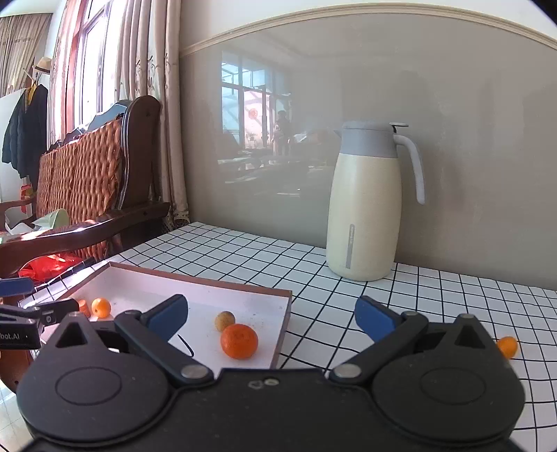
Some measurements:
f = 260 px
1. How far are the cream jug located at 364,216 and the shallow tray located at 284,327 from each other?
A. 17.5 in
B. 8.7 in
B. 8.7 in
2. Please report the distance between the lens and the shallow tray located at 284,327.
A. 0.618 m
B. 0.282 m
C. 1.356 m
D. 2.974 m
B. 0.282 m
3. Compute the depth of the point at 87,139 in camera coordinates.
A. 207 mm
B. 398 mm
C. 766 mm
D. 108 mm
C. 766 mm
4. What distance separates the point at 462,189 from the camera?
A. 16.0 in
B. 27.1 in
A. 16.0 in
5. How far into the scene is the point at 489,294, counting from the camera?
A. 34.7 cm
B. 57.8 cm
A. 34.7 cm
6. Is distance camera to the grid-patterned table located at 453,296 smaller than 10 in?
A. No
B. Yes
A. No
